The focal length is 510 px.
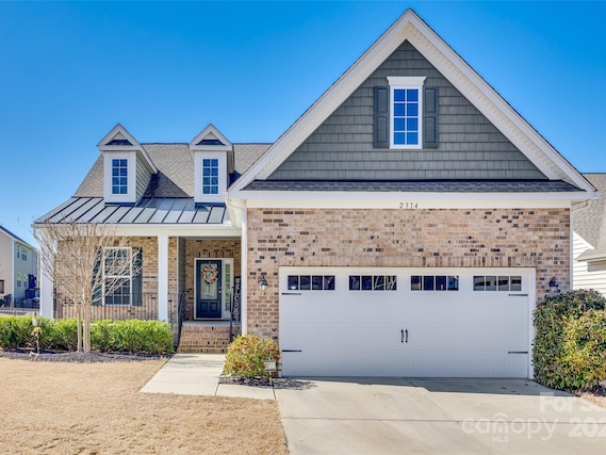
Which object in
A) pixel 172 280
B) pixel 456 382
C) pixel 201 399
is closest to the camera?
pixel 201 399

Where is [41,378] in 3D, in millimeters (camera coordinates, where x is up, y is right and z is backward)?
(-2785, -4825, -9369)

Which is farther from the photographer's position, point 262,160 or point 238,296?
point 238,296

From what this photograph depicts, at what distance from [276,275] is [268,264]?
0.27 meters

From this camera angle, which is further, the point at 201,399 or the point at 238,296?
the point at 238,296

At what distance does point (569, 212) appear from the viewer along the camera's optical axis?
10.4 metres

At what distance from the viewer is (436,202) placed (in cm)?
1034

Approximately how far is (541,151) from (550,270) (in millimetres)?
2501

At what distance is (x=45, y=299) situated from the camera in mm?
14571

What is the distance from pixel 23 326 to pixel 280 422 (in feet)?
28.9

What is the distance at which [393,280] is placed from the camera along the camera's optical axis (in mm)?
10518

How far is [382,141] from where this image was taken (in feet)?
35.4

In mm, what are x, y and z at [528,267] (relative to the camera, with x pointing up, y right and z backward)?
(-836, 4667, -10400)

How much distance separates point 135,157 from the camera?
16266 mm

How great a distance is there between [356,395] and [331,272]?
2636mm

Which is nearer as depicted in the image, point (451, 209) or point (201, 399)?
point (201, 399)

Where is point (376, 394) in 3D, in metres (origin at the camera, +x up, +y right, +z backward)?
(-2.96, 1.30, -8.92)

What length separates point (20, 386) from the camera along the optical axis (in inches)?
343

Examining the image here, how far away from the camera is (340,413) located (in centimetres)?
769

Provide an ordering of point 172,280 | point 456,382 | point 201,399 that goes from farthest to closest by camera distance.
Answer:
1. point 172,280
2. point 456,382
3. point 201,399

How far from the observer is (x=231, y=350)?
9.70m

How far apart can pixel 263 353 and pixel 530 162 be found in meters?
6.89

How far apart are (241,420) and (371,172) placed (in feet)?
19.2
